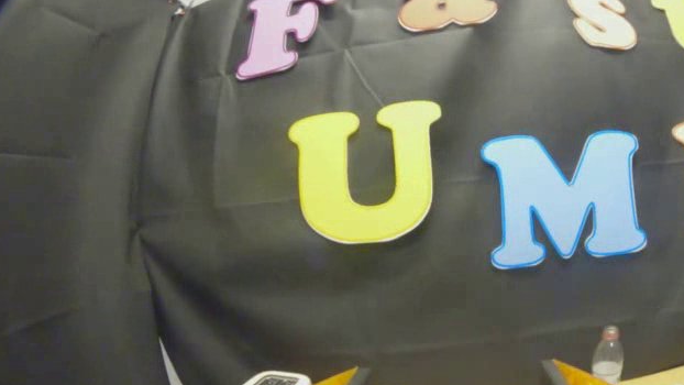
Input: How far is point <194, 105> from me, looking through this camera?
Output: I'd say 96.1 cm.
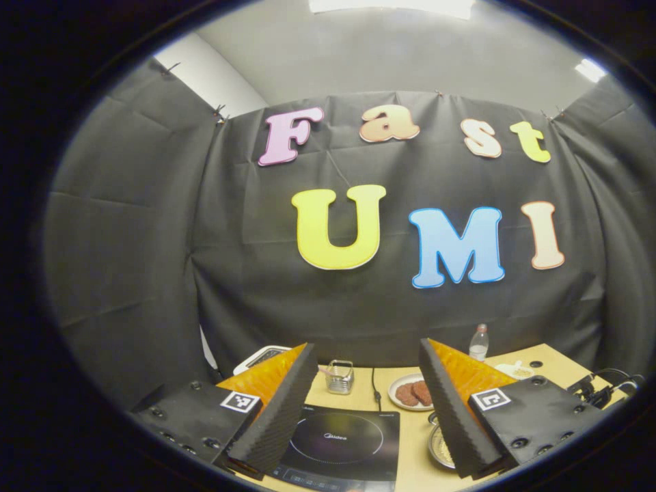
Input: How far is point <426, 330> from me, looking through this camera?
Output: I'd say 70.0 cm.
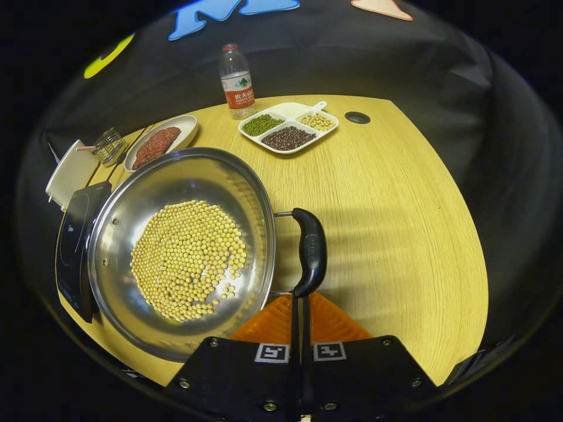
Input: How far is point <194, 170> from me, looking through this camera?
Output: I'd say 23.2 cm.
